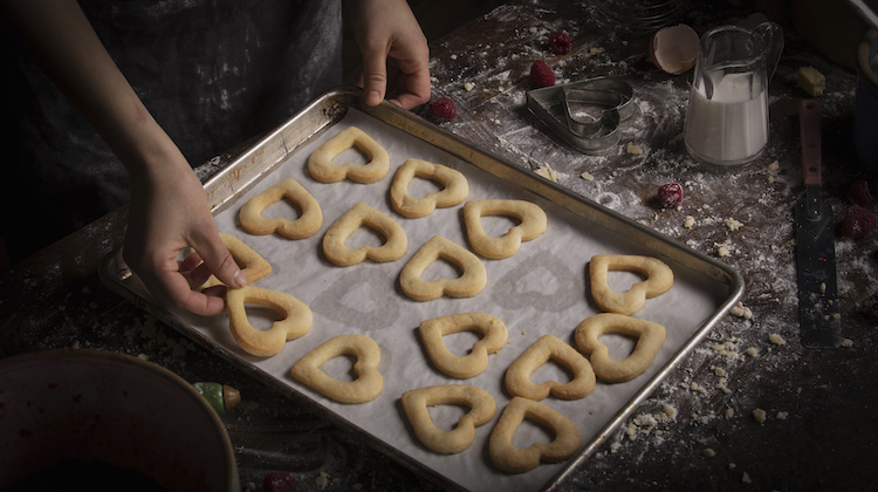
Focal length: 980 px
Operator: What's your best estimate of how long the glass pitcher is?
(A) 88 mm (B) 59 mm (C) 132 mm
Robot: C
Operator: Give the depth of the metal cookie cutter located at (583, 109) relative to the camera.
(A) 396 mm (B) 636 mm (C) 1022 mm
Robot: C
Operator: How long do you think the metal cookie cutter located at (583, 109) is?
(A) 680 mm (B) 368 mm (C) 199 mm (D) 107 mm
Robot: D
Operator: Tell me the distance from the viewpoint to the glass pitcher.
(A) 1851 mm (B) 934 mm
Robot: B
